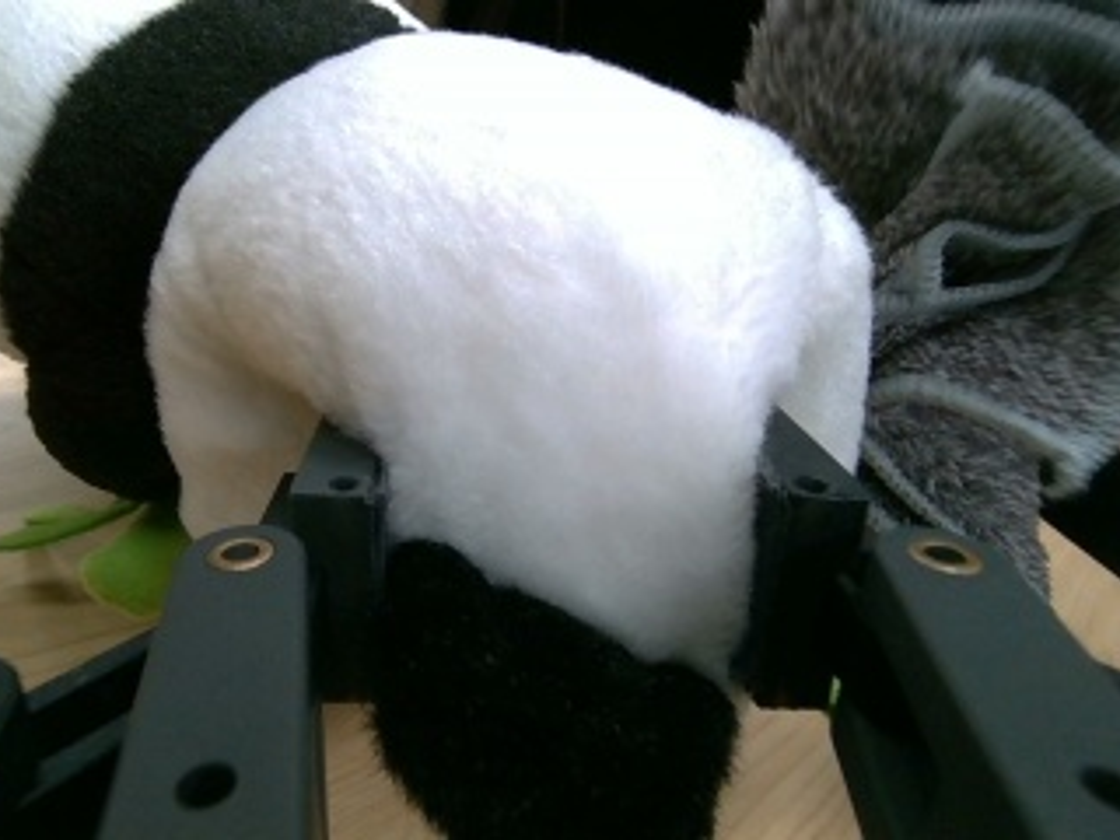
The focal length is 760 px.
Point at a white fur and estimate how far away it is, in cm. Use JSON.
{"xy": [509, 260], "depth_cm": 7.8}
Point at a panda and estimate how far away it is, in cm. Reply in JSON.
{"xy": [281, 215], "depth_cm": 8.2}
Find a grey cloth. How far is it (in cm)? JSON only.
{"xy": [992, 117], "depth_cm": 12.4}
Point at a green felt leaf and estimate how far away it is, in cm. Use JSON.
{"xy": [127, 568], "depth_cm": 17.3}
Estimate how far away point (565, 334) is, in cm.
7.7
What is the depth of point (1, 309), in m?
0.127
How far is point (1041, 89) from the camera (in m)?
0.121
